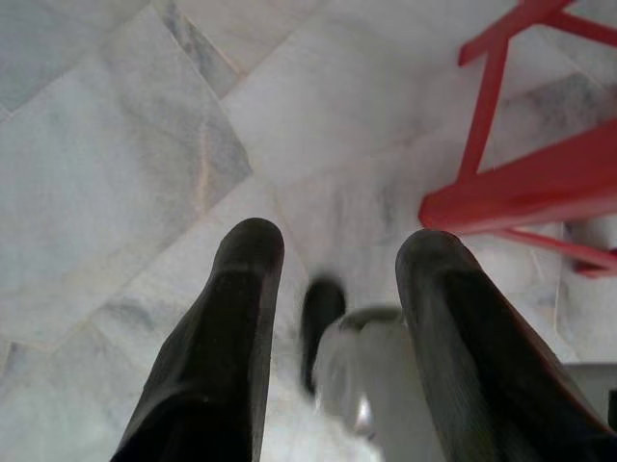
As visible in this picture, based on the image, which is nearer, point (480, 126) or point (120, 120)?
point (480, 126)

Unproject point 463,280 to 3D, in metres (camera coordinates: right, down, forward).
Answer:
(0.029, 0.010, 0.074)

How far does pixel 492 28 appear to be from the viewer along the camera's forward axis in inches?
23.10

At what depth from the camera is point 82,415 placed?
62.0cm

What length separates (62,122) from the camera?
64.6 cm

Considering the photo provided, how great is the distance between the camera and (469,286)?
0.072 m

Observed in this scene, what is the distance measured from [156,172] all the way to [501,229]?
531 mm

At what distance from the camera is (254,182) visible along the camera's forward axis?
645 mm

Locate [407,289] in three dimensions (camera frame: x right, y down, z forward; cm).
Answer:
(2.5, 1.5, 9.7)

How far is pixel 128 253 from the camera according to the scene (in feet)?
2.077

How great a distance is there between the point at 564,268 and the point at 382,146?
379 mm

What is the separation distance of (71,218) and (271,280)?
2.169ft

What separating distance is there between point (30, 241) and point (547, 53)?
3.051 feet

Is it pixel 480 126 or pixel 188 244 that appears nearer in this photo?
pixel 480 126

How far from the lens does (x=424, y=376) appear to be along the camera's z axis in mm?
87

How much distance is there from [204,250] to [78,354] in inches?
10.25

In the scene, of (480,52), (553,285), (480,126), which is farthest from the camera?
(553,285)

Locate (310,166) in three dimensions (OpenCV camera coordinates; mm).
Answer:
(3, -103, 649)

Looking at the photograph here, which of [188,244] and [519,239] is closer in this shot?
[519,239]

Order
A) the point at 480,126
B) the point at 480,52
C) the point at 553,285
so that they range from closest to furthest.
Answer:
the point at 480,126 < the point at 480,52 < the point at 553,285

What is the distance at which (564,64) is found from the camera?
679 millimetres

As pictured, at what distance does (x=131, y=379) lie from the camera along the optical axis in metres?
0.626

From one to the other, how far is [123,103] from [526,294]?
75.4cm
